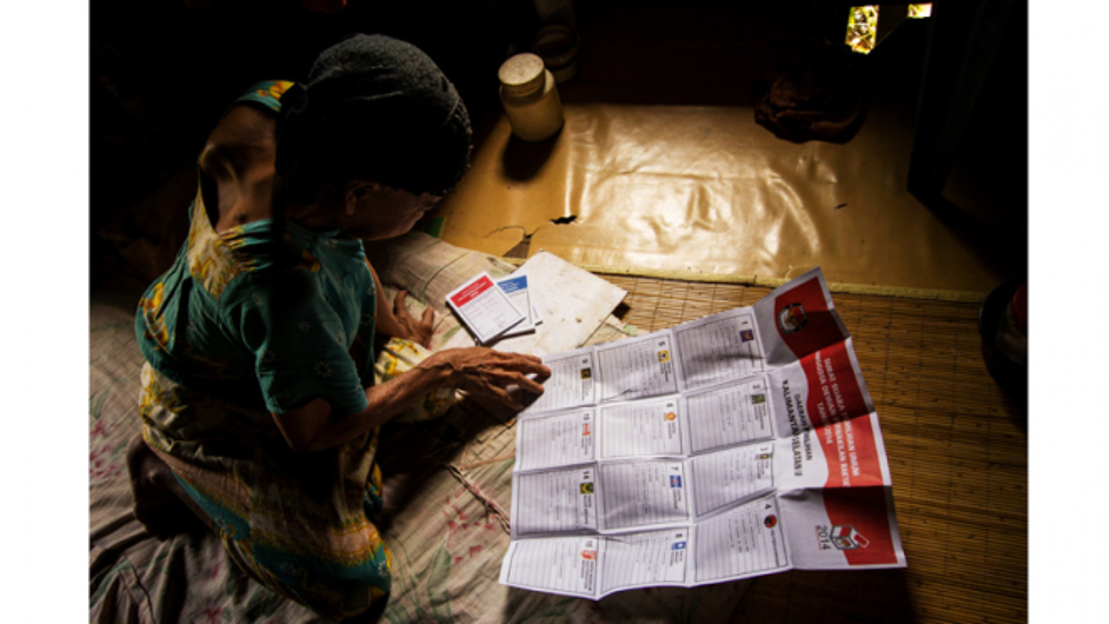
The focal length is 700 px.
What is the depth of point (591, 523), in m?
1.304
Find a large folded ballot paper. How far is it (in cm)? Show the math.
Location: (704, 456)
Edges: (514, 506), (874, 412)
Size in pixels = sqrt((874 - 514)**2 + (506 - 412)**2) = 372 px
Physical size ~ 68.8 cm
Depth = focal length * physical size / size in pixels = 700 * 68.8 / 372 = 129.5 cm
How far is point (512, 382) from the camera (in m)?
1.466
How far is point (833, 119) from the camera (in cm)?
190.2
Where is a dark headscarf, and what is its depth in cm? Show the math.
Location: (372, 120)
Edges: (279, 125), (467, 117)
Size in pixels = sqrt((467 - 279)**2 + (125 - 117)**2) = 188 px
Physical size ~ 25.1 cm
Depth = focal length * physical size / size in pixels = 700 * 25.1 / 188 = 93.5 cm
